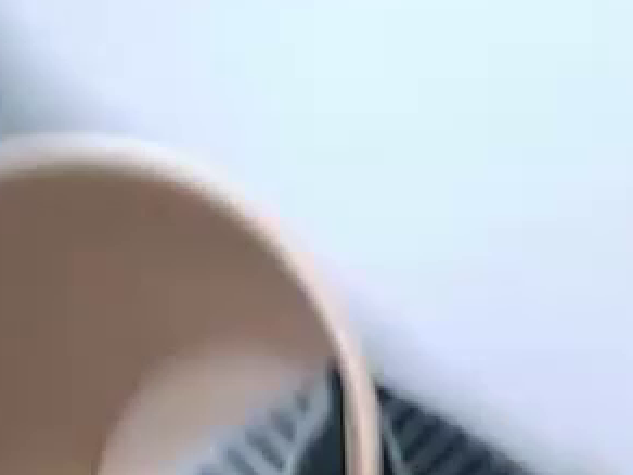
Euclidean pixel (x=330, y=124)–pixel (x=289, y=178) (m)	0.043
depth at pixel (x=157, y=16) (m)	0.647
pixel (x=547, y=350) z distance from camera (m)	0.563
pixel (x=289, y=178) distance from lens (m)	0.620
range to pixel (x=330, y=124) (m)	0.612
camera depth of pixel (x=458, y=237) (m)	0.586
